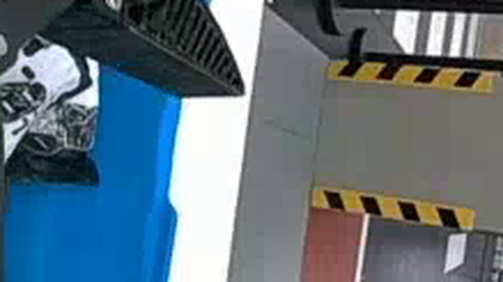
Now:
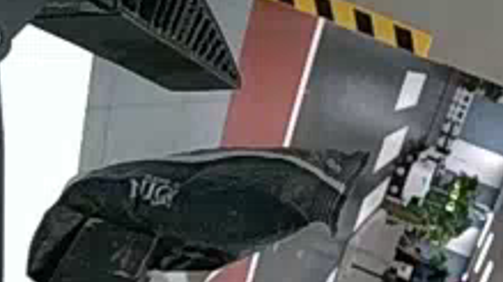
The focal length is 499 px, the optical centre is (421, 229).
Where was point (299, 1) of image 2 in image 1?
[348, 204]
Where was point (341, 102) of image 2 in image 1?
[394, 276]
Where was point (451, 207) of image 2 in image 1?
out of view
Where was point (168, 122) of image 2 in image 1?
out of view
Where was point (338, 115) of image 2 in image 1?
out of view
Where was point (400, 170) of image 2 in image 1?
out of view
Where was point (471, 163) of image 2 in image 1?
out of view
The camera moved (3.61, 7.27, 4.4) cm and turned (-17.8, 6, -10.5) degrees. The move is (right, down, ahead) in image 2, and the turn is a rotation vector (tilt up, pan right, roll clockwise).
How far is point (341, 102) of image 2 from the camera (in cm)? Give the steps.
Match in image 1: (394, 276)
Lens distortion: small
Without the rotation = (394, 276) rotated by (17.8, -6, 10.5) degrees = (346, 109)
Shift in y = 109 - 102 = 7 px, too small to triangulate
Estimated depth ≈ 423.6 cm
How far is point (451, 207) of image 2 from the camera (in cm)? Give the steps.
Match in image 1: out of view, so can't triangulate
Estimated depth ≈ 972.1 cm
